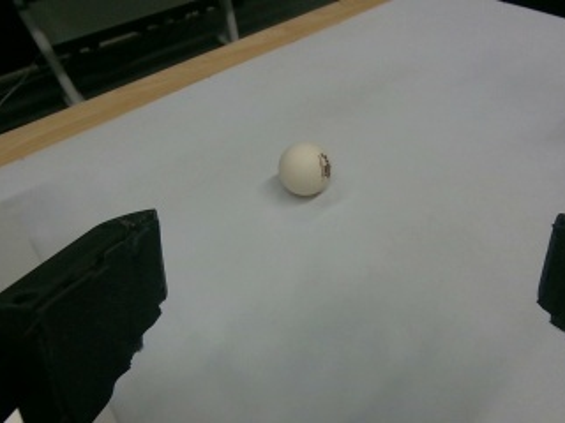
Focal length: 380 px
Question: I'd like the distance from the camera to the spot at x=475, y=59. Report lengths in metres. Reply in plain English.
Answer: It's roughly 0.413 m from the lens.

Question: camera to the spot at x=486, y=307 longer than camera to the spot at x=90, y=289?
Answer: yep

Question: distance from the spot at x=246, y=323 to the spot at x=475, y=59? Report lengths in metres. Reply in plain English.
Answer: I'd say 0.384 m.

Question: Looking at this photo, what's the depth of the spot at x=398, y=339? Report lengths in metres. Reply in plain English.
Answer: Depth: 0.214 m.

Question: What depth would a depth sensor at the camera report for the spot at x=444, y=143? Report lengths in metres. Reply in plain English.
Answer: Its depth is about 0.324 m.

